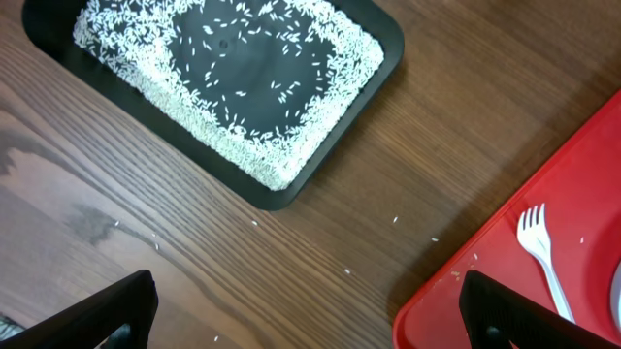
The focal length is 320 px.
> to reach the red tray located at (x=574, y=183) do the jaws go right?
yep
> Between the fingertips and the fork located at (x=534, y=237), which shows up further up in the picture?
the fork located at (x=534, y=237)
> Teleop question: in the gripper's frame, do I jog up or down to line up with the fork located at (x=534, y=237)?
down
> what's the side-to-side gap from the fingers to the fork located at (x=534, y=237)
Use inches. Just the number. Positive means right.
8.3
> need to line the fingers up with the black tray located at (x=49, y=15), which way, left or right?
left
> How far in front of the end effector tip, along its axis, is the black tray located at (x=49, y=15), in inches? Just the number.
9.1
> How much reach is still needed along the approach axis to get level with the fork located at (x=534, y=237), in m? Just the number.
0.169
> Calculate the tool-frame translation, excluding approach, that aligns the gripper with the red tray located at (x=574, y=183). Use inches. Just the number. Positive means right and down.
(9.6, 2.4)
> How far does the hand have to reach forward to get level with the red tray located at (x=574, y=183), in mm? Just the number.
184
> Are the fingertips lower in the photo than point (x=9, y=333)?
nope
